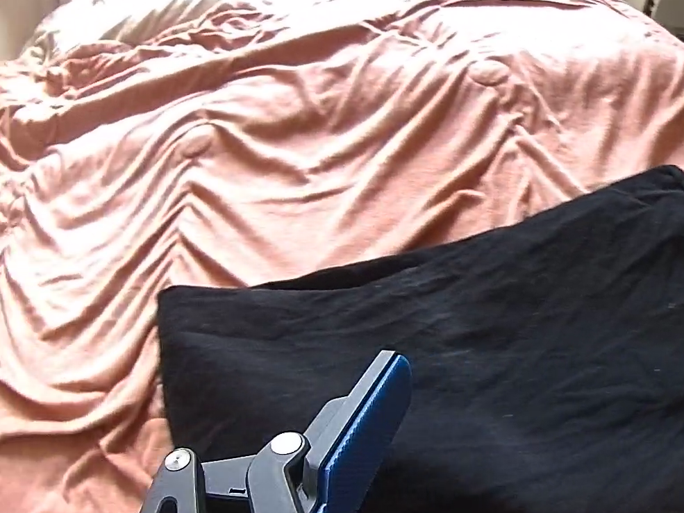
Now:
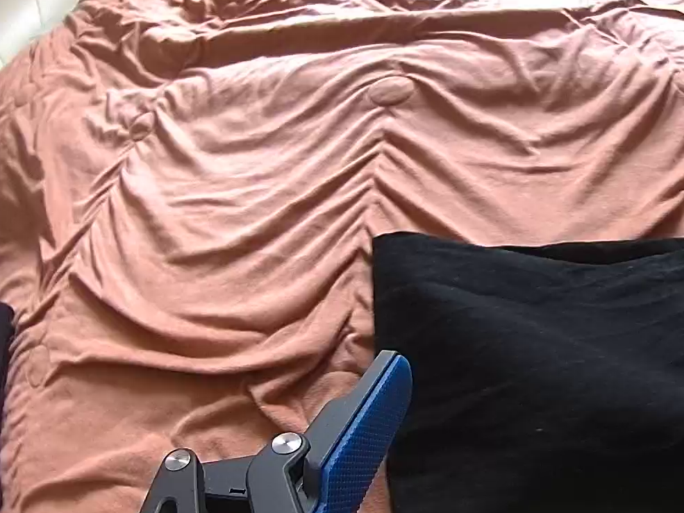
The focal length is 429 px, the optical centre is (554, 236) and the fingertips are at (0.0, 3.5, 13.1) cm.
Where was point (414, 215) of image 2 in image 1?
[207, 263]
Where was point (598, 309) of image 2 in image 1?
[335, 336]
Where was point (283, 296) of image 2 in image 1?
[114, 356]
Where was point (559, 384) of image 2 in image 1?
[266, 419]
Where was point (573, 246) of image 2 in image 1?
[326, 272]
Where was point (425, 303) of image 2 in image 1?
[178, 351]
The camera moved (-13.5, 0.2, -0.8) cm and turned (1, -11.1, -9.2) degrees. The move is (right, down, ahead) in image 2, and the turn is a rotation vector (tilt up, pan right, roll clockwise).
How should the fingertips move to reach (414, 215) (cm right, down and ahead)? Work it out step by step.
Same point in image 1: (207, 263)
Lens distortion: too large to triangulate
Depth ≈ 35.4 cm
Right of the camera ≈ -12.0 cm
Down from the camera ≈ -1.8 cm
From the fingertips = (right, down, depth) − fingertips = (-12.0, -1.8, 35.4) − (0.0, 3.5, 13.1) = (-12.0, -5.3, 22.3) cm
Would the fingertips close on that exact spot? no
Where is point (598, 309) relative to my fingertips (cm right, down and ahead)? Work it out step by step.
Same point in image 1: (335, 336)
Lens distortion: too large to triangulate
Depth ≈ 29.9 cm
Right of the camera = (x − centre x) × depth / focal length = (598 − 554) × 29.9 / 429 = 3.1 cm
Down from the camera = (y − centre y) × depth / focal length = (309 − 236) × 29.9 / 429 = 5.1 cm
From the fingertips = (right, down, depth) − fingertips = (3.1, 5.1, 29.9) − (0.0, 3.5, 13.1) = (3.1, 1.6, 16.8) cm
Would the fingertips close on that exact spot? no
